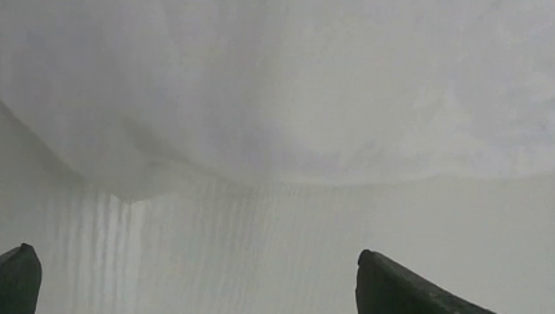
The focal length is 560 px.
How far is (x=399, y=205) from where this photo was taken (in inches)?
11.47

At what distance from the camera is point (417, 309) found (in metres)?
0.109

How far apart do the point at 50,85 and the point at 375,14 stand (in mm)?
146

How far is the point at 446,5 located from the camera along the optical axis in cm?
28.1

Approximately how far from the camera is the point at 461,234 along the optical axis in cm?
32.4

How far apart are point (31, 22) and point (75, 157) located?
48mm

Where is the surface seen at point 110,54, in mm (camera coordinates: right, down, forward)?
(-60, -36, 194)

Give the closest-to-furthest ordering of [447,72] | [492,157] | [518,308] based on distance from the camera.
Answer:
[447,72] → [492,157] → [518,308]

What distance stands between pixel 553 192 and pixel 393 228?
131 mm

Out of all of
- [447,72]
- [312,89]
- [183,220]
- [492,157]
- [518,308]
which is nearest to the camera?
[183,220]

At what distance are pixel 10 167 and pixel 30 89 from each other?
1.09 inches

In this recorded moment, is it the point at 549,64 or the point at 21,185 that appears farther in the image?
the point at 549,64

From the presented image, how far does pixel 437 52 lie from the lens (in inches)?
11.16

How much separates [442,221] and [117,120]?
0.191m

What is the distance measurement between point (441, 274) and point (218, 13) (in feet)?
0.644

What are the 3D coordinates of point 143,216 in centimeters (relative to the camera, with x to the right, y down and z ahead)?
(-5.3, 2.3, 21.3)

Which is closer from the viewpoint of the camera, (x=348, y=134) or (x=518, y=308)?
(x=348, y=134)

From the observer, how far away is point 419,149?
0.952 feet

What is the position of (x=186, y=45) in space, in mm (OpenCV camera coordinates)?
(-35, -42, 210)

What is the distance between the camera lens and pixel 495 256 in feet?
1.133

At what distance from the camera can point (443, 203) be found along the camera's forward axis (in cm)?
31.0

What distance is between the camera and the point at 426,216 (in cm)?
30.4

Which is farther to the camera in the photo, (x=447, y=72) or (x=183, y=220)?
(x=447, y=72)
